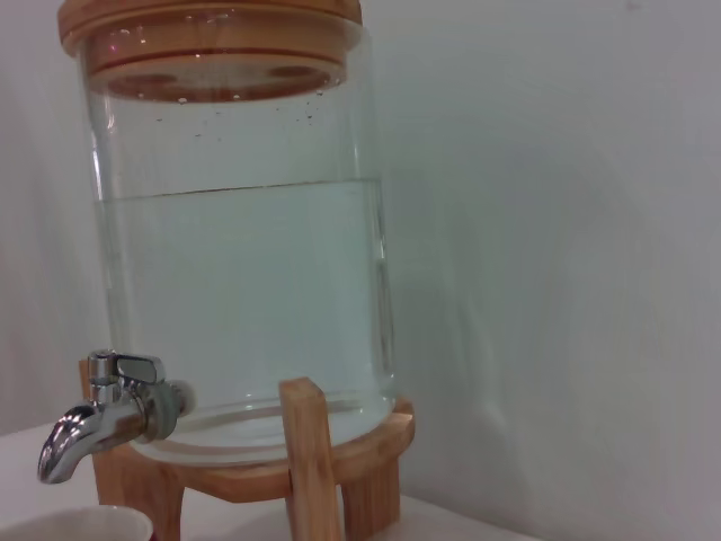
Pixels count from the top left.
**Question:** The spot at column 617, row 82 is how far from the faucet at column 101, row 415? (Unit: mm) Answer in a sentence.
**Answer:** It comes to 308 millimeters.

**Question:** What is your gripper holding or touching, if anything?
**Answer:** Nothing that can be seen.

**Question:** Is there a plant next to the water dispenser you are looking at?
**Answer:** No, there is no plant next to it.

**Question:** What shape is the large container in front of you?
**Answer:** It is a cylinder.

